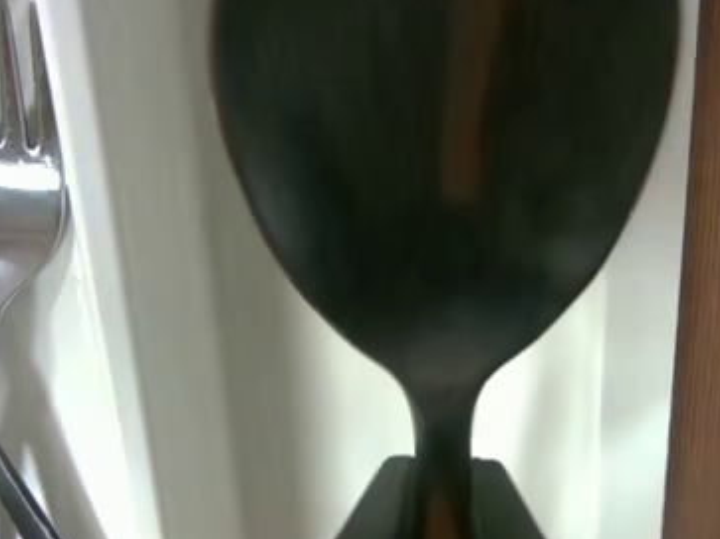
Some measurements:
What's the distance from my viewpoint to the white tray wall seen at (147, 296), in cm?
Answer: 13.5
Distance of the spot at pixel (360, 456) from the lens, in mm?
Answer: 190
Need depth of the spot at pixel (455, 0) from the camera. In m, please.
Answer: 0.073
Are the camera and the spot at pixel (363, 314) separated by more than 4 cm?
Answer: yep
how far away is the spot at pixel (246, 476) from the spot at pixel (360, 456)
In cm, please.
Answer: 3.2
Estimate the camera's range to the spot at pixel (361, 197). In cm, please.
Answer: 7.9
